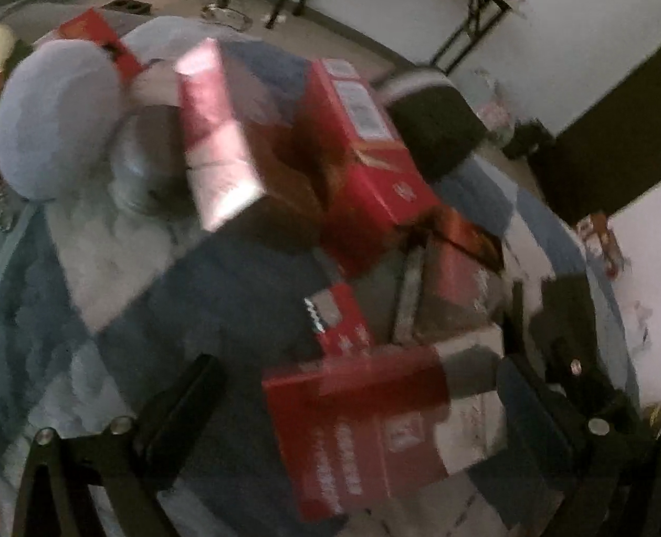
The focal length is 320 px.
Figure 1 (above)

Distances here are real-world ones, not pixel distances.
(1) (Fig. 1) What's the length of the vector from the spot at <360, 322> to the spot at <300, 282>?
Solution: Looks like 34 mm.
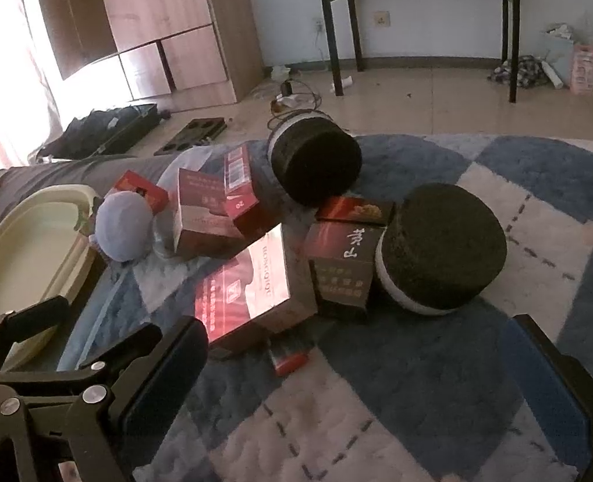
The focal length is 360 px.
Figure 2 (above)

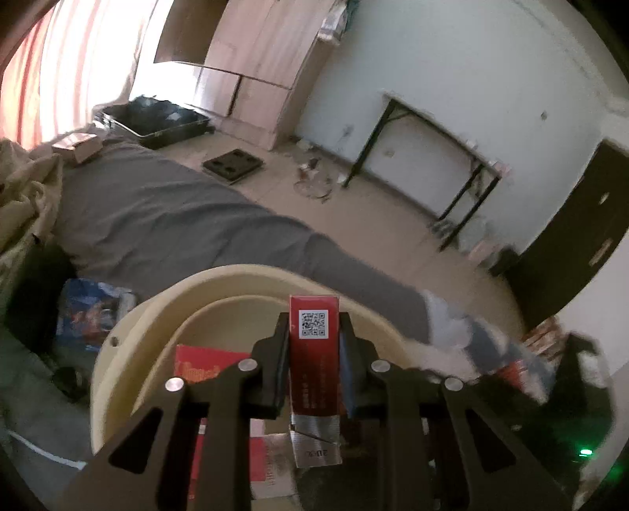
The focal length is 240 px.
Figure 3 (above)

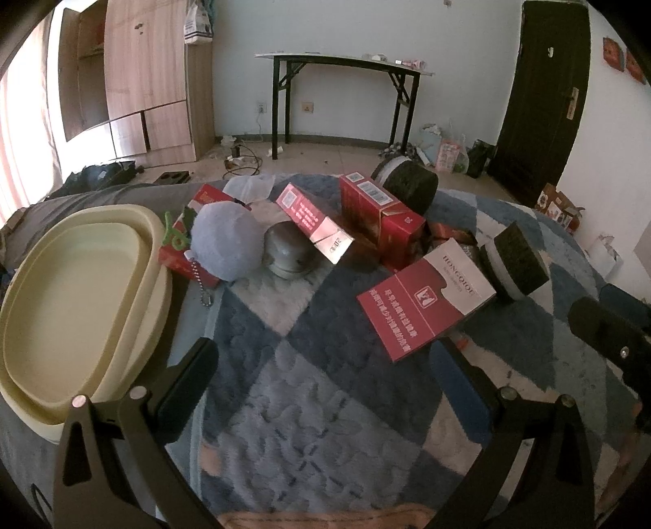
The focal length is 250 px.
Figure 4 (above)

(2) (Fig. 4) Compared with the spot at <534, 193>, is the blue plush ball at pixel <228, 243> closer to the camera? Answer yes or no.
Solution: Yes
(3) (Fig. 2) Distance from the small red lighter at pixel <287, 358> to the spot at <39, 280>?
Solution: About 399 mm apart.
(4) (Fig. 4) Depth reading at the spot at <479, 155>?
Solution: That's 1862 mm.
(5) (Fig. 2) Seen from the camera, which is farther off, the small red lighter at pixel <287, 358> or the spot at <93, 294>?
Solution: I think the spot at <93, 294>.
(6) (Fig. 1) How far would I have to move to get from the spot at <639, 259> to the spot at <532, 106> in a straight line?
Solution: Close to 1319 mm.
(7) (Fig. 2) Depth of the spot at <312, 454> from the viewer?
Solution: 209 mm, roughly.
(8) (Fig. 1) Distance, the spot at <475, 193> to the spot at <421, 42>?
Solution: approx 2015 mm
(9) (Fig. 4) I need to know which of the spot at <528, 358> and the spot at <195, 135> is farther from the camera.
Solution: The spot at <195, 135> is the more distant one.
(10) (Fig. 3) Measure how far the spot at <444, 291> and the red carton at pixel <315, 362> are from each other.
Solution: They're about 1551 mm apart.
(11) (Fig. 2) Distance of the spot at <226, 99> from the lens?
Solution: That's 2055 mm.
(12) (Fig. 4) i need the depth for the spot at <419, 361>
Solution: It's about 176 mm away.
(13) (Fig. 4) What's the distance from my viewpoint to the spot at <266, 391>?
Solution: Somewhere near 163 mm.
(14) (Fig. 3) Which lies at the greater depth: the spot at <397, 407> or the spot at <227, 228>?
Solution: My answer is the spot at <227, 228>.
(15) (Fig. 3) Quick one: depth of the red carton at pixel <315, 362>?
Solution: About 107 mm from the camera.
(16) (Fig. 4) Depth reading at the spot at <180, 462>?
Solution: It's roughly 116 mm from the lens.
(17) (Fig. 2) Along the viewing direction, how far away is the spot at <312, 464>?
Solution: 205 mm or so.
